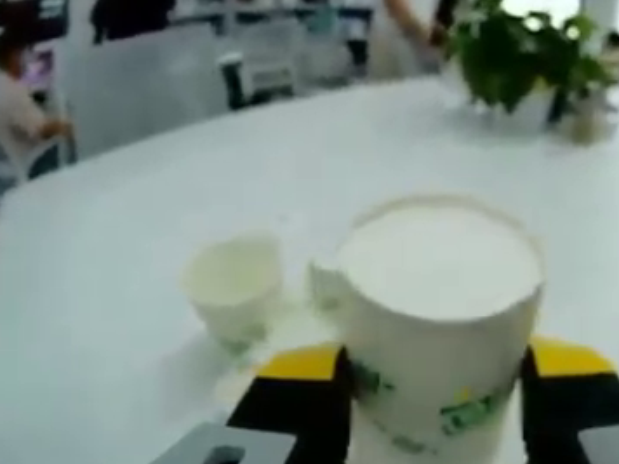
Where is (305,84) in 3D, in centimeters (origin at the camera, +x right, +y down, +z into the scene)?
(-7.4, -111.9, 271.1)

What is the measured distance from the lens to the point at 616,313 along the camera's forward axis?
0.808 ft

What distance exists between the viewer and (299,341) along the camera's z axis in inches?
8.50

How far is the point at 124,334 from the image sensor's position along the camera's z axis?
318 mm

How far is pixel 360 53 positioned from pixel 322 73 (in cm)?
244.5

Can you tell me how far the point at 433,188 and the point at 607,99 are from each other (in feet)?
1.739

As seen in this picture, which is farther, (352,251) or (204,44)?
(204,44)

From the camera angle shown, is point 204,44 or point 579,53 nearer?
point 579,53

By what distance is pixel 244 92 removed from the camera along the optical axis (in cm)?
266.4

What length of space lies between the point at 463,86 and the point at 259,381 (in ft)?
2.827

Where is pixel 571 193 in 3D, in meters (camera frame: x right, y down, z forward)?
(0.378, -0.049, 0.441)

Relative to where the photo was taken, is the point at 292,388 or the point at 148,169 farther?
the point at 148,169

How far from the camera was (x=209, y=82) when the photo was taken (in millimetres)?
950

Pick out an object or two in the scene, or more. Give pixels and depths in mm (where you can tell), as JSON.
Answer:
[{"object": "bench", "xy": [89, 334]}, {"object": "cup", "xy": [442, 325], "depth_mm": 73}]

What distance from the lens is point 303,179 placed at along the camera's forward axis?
56.4cm

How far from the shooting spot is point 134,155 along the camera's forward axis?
76.0 centimetres

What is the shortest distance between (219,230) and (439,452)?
15.76 inches

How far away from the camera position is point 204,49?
91.0cm
